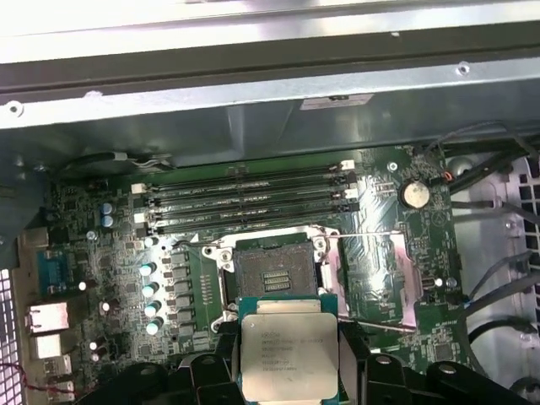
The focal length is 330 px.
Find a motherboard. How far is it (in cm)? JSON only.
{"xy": [162, 249], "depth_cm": 24.4}
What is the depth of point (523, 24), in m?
0.11
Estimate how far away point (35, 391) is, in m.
0.21
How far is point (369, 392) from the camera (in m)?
0.09
